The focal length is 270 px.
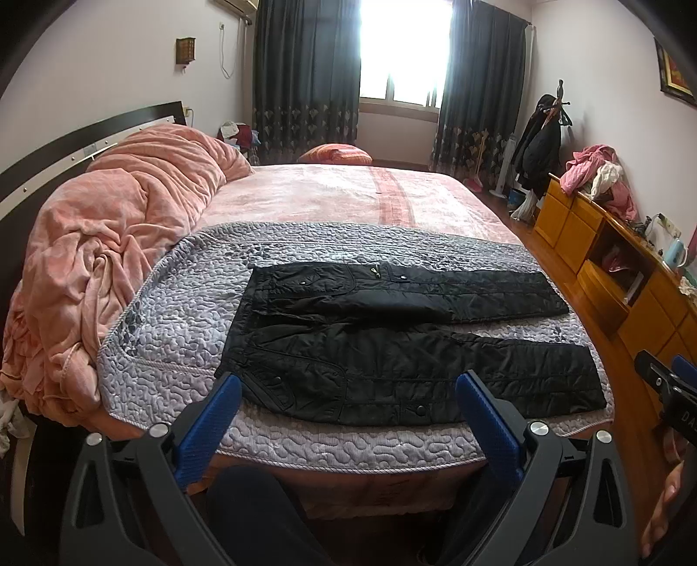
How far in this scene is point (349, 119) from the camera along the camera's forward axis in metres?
2.701

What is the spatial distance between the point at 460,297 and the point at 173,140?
4.248 ft

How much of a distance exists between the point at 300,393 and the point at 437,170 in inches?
136.03

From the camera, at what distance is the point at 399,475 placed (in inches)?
14.99

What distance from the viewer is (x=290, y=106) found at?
101.32 inches

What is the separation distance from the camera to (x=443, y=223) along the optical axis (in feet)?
3.431

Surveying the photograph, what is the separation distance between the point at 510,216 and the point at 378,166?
172.7cm

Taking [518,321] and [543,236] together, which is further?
[543,236]

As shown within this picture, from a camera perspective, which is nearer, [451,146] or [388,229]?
[388,229]

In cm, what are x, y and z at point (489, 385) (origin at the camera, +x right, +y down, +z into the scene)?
(30.0, 19.1, 48.9)

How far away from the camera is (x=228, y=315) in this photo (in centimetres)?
58.8

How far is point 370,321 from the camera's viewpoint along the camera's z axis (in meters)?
0.579

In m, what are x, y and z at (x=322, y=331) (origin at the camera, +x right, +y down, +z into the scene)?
(-0.054, 0.073, 0.547)

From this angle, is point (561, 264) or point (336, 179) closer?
point (336, 179)

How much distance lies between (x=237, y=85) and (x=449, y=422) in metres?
3.545

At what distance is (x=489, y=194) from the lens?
3.114 meters

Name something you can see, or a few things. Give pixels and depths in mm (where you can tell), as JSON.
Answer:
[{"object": "rumpled pink duvet", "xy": [109, 244]}, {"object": "black pants", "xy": [392, 348], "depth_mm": 535}, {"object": "grey quilted cover", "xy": [183, 331], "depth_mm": 532}]

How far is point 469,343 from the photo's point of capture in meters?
0.556
